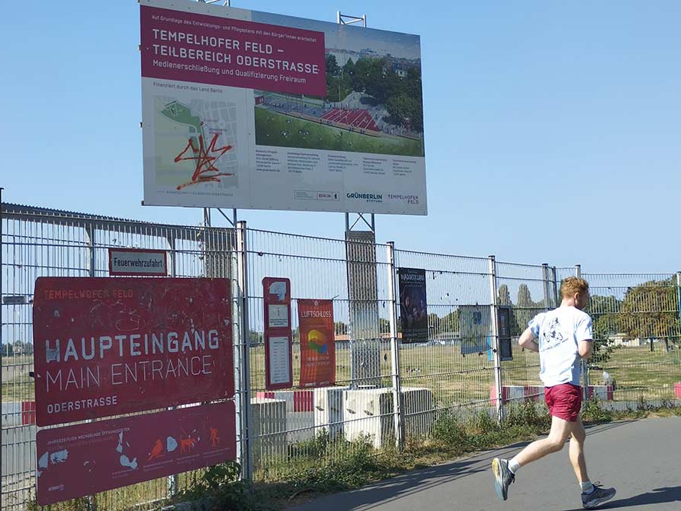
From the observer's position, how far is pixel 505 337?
1293cm

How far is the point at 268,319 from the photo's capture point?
846cm

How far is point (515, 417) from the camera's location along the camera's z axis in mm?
12481

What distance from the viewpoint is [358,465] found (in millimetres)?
9031

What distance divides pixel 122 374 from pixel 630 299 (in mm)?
10886

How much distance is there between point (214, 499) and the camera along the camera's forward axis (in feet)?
24.2

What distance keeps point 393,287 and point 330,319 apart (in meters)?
1.43

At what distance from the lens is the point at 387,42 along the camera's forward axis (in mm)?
17230

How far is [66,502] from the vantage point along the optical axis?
6529 millimetres

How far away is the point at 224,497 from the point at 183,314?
1.67m

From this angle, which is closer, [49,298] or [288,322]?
[49,298]

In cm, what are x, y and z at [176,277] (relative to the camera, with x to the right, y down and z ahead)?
(-147, 20, 740)

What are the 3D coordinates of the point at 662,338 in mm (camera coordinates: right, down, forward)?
(5886, 1513, 15046)

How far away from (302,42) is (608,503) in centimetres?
1110

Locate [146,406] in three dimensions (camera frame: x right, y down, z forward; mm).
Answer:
(-1634, 1272, 6952)

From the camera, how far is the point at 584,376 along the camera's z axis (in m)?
14.3

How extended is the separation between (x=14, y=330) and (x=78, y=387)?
66 centimetres

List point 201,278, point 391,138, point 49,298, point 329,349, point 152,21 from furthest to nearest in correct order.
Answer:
point 391,138
point 152,21
point 329,349
point 201,278
point 49,298

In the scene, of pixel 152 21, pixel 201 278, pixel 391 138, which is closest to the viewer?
pixel 201 278

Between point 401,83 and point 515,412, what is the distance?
25.6ft

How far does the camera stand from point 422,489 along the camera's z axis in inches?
326

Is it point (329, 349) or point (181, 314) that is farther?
point (329, 349)

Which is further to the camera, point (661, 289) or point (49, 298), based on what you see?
point (661, 289)
